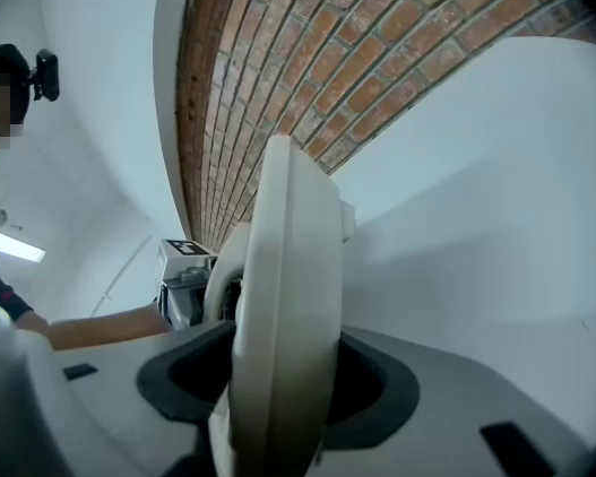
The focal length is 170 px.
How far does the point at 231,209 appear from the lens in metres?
1.088

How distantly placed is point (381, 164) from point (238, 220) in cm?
105.0

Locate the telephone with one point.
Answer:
[285,320]

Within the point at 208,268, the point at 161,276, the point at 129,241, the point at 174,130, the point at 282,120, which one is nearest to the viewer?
the point at 161,276

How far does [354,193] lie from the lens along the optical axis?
14.97 inches

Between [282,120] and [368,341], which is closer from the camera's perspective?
[368,341]

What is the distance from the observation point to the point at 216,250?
2239 millimetres

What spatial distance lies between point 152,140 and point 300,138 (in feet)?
2.372

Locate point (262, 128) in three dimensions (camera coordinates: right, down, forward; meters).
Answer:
(-0.114, -0.384, 0.525)

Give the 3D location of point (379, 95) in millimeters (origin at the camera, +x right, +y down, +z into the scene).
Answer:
(200, -336, 321)

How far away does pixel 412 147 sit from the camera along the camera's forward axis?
26.1 centimetres

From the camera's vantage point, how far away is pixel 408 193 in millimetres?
239

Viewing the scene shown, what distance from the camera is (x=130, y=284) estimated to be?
76.03 inches

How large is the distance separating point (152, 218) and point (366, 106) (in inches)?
120.12

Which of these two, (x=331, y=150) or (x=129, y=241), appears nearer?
(x=331, y=150)

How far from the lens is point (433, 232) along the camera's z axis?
0.187 m

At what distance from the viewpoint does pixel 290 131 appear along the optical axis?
1.640 feet

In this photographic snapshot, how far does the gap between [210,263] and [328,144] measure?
0.472 metres
